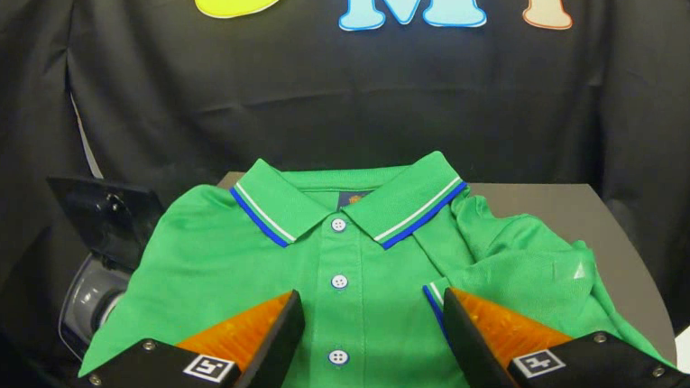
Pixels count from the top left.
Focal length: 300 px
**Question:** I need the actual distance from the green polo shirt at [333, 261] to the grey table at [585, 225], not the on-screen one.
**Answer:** 20.3 cm

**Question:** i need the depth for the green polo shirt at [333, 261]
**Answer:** 18.1 cm

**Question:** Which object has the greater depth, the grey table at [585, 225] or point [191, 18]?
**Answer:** Point [191, 18]

